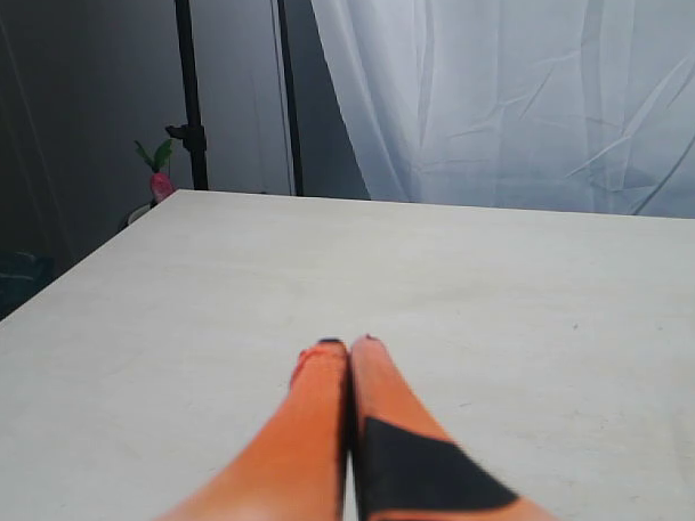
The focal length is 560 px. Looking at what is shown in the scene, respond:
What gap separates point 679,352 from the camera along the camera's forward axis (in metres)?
0.438

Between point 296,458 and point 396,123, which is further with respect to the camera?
point 396,123

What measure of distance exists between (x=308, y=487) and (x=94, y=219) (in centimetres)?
150.6

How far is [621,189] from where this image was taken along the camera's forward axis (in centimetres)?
73.3

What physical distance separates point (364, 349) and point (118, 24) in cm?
124.2

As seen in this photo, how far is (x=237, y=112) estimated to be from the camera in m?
1.056

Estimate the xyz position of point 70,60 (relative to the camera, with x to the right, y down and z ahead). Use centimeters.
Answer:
(-60.9, -43.9, 122.1)

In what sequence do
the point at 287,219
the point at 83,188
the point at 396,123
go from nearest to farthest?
the point at 287,219, the point at 396,123, the point at 83,188

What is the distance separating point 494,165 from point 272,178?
491 mm

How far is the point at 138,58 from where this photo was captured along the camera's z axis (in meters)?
1.164

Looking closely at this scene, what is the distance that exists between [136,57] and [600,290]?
103.8 centimetres

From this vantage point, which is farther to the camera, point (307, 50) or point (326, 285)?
point (307, 50)

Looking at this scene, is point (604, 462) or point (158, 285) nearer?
point (604, 462)

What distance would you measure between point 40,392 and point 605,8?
682mm

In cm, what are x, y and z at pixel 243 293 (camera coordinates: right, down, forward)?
(-9.7, 3.1, 52.6)

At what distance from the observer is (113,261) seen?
58.5 cm

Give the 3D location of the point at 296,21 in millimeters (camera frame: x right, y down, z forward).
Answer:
(-87, -407, 938)

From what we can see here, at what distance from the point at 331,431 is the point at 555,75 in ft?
2.292

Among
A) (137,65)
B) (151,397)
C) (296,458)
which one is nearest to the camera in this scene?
(296,458)

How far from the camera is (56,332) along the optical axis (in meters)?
0.480

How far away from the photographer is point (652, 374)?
1.370 ft

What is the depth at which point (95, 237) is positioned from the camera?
1.457 meters

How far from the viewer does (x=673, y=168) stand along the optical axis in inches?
27.78
